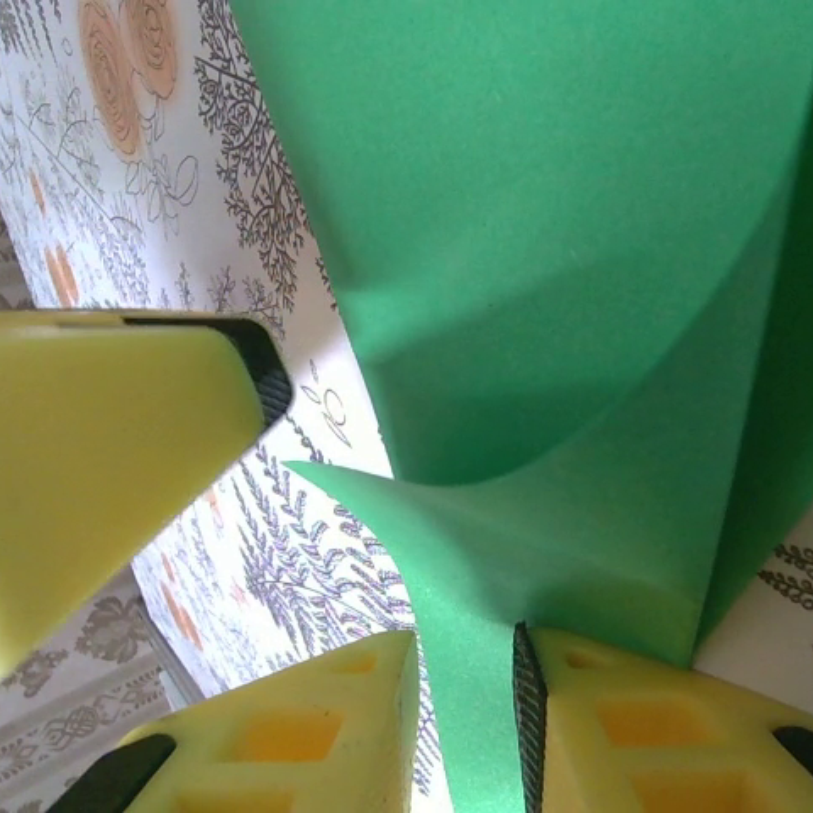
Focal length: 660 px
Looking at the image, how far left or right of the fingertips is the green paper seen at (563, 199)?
0.3 in to the right.
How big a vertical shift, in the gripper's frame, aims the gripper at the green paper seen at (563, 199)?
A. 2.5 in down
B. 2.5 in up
B
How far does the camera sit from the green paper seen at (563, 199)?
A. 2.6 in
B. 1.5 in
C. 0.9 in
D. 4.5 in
A
